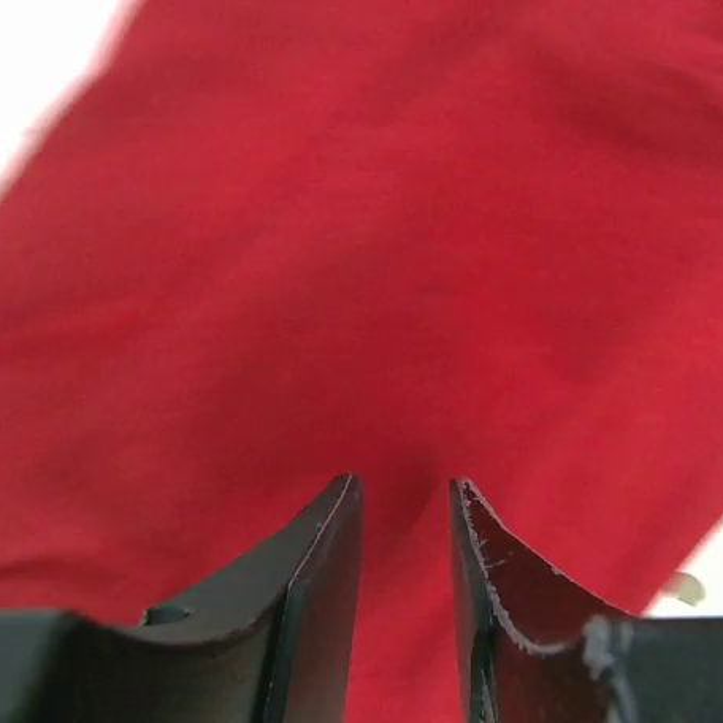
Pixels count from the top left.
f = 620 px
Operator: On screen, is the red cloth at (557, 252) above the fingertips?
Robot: Yes
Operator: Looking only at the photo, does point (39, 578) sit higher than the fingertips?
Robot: No
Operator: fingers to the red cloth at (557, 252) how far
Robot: Around 7.7 centimetres
